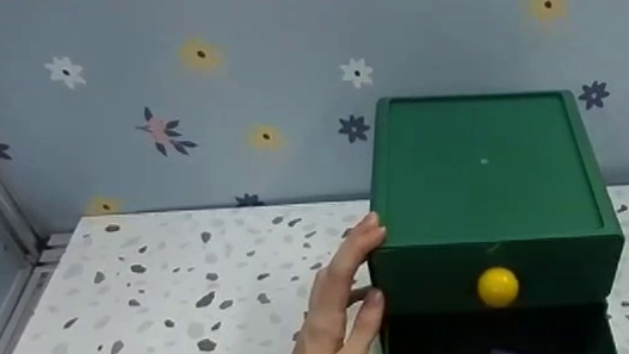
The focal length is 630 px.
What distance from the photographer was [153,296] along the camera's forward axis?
77.0 centimetres

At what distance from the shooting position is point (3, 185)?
88.1cm

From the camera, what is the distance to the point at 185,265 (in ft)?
2.63

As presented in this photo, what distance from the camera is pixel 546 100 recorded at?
1.855 feet

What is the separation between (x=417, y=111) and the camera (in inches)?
22.76

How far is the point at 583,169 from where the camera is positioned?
47.7cm

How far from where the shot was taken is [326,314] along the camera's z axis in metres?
0.45

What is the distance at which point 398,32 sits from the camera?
72.0 cm

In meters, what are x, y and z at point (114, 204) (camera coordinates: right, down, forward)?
(-0.249, 0.039, 0.898)

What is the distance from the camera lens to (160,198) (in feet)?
2.91

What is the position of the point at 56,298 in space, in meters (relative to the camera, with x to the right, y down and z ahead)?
(-0.288, 0.142, 0.795)
